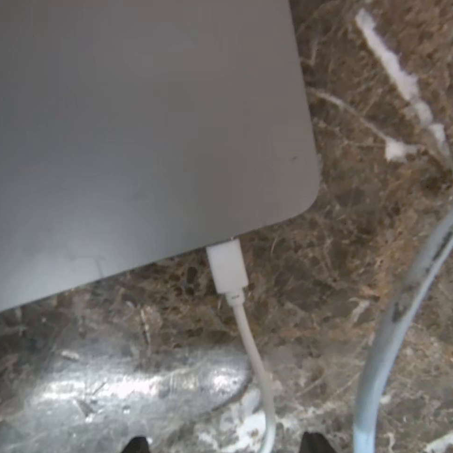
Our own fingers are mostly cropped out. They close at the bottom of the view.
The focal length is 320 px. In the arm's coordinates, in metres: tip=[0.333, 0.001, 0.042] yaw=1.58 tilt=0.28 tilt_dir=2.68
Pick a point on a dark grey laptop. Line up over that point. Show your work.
Dark grey laptop: pixel (19, 143)
Spot straight below the gripper: (218, 391)
Offset right in the picture: about -0.056 m
Offset up in the picture: about 0.083 m
Picture right, in the arm's axes = (cos(yaw), sin(yaw)) = (cos(1.58), sin(1.58)) = (-0.009, 1.000)
Picture up, in the arm's axes = (-sin(yaw), cos(yaw)) = (-1.000, -0.009)
Move = offset right * picture right + offset up * picture up = -0.056 * (-0.009, 1.000) + 0.083 * (-1.000, -0.009) = (-0.082, -0.057) m
Goal = tip + move = (0.333, 0.001) + (-0.082, -0.057) = (0.251, -0.056) m
Distance to move = sqrt((-0.082)^2 + (-0.057)^2) = 0.100 m
Lined up before moving (within 0.02 m)? 0.100 >= 0.02, so no
